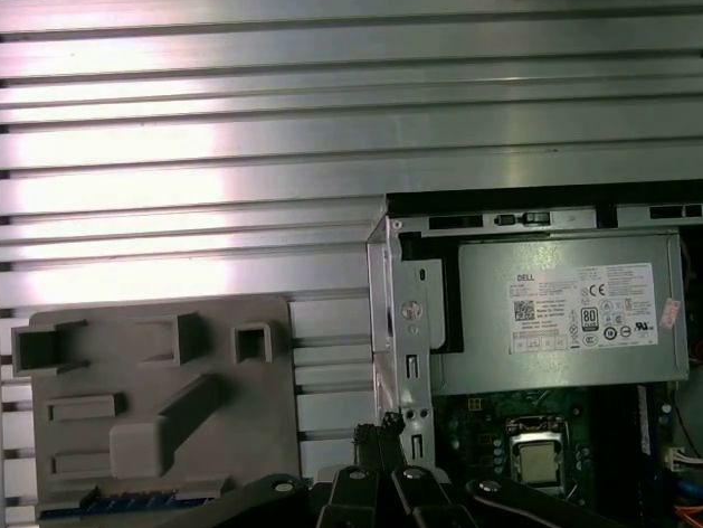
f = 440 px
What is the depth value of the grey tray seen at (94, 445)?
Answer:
It's 36.2 cm away.
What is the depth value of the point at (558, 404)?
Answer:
It's 36.5 cm away.
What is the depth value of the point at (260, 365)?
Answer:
It's 37.1 cm away.
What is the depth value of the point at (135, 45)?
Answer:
It's 38.6 cm away.
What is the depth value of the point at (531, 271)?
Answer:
It's 22.6 cm away.
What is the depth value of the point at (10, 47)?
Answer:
It's 38.4 cm away.
